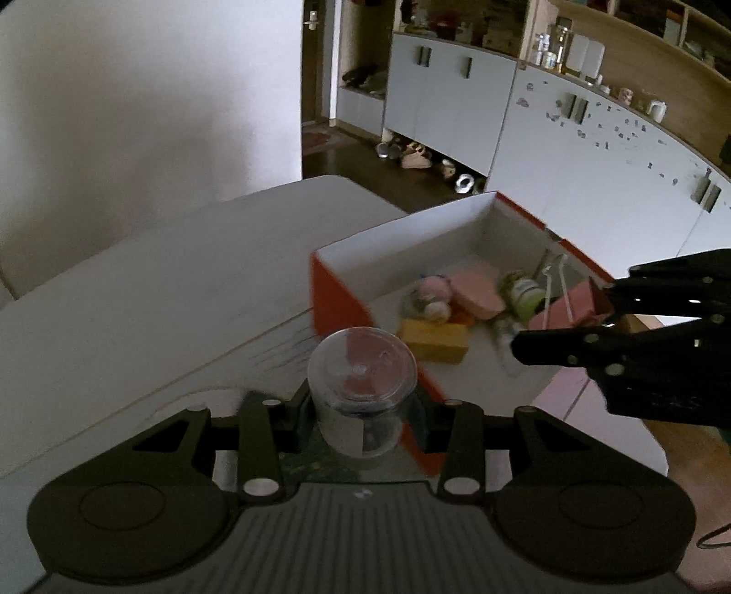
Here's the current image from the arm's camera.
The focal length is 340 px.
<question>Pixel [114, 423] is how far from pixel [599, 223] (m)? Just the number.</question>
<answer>2.074</answer>
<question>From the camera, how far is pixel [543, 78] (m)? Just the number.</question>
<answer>1.333</answer>
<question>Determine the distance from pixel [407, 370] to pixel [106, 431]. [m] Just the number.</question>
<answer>0.342</answer>
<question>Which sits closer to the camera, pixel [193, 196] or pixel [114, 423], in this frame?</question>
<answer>pixel [114, 423]</answer>
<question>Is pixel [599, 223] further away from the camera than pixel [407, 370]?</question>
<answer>Yes</answer>
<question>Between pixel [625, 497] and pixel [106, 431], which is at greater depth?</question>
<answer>pixel [106, 431]</answer>
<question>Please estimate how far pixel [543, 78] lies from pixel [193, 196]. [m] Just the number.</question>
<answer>1.794</answer>
